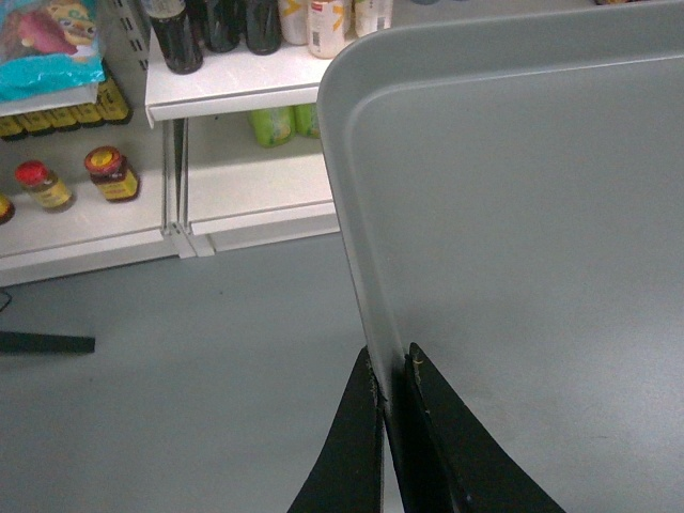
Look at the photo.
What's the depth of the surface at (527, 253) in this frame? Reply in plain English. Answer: Close to 11.2 centimetres.
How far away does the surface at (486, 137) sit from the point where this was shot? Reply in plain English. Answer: About 13.5 centimetres from the camera.
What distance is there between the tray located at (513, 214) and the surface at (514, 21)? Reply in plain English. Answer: That's roughly 9.8 centimetres.
